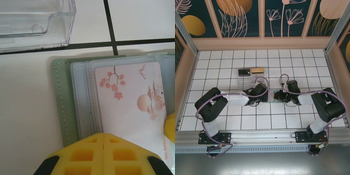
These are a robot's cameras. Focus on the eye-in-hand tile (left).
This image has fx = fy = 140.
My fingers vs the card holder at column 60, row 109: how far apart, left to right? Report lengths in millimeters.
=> Left: 29 mm.
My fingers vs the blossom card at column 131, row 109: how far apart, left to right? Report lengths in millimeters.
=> Right: 20 mm.
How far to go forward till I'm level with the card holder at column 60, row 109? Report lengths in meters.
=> 0.011 m.
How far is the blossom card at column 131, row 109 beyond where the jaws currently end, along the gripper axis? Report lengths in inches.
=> 0.7 in.
